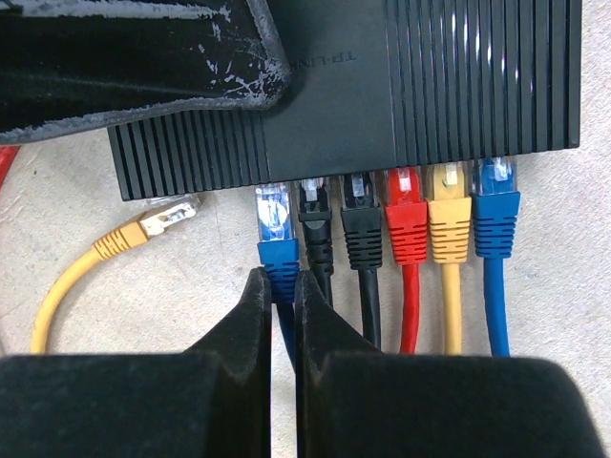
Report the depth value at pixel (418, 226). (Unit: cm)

13.7 centimetres

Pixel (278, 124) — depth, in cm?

12.4 centimetres

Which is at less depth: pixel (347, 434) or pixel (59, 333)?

Pixel (347, 434)

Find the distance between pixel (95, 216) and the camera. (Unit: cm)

16.6 centimetres

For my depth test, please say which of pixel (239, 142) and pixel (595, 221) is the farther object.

Pixel (595, 221)

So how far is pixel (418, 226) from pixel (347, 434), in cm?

11.2 centimetres

